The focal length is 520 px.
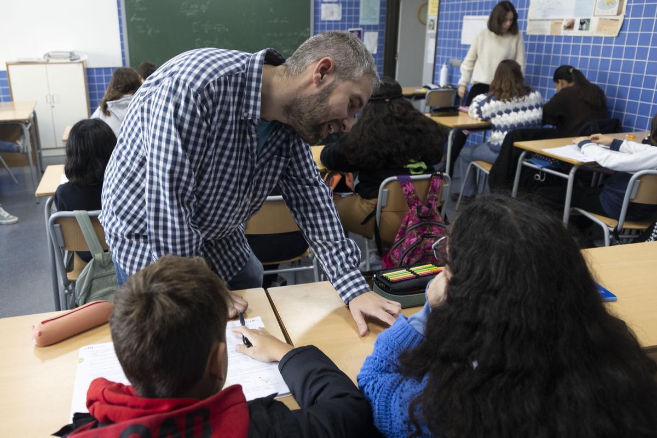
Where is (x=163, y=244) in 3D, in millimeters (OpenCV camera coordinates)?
(-376, 58, 1188)

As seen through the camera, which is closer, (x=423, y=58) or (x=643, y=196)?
(x=643, y=196)

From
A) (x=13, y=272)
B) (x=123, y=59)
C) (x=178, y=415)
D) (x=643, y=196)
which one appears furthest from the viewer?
(x=123, y=59)

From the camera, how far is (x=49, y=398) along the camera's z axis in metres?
1.08

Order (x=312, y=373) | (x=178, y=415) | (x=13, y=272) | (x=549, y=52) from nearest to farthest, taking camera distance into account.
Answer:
1. (x=178, y=415)
2. (x=312, y=373)
3. (x=13, y=272)
4. (x=549, y=52)

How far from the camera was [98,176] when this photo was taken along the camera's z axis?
2385 mm

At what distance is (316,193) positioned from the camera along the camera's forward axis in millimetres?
1527

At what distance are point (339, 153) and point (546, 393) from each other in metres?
2.22

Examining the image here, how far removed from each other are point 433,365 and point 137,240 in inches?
30.3

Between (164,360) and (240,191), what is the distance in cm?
68

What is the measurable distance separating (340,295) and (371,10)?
6.73 metres

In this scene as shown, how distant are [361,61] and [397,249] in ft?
4.42

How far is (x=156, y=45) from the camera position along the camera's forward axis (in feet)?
20.7

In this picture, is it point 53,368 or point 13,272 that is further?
point 13,272

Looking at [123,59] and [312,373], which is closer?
[312,373]

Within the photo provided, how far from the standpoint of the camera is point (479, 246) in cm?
87

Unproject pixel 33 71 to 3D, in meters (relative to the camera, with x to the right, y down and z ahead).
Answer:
(-3.28, -1.64, 5.80)

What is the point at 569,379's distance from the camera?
812 millimetres

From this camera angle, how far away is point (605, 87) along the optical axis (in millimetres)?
4508

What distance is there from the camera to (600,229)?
4117 mm

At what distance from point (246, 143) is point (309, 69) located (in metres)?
0.25

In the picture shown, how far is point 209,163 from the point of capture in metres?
1.26

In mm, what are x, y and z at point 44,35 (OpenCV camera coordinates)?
(-3275, -2119, 6004)
